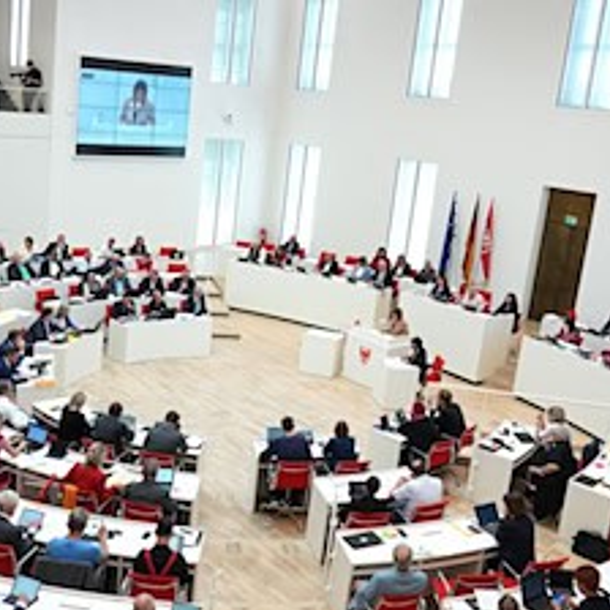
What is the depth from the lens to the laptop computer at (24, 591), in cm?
753.1
